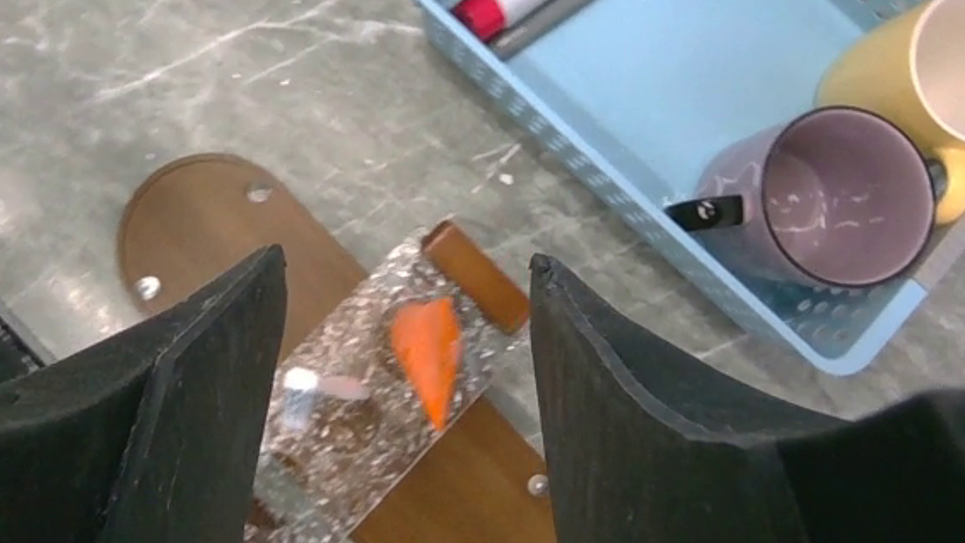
Q1. So is the tray located at (x=687, y=64) closer to the fingertips, or the handle located at (x=702, y=214)?
A1. handle

Q2. how far is the hand from the yellow mug at the finger tips
Answer in cm.
A2. 37.4

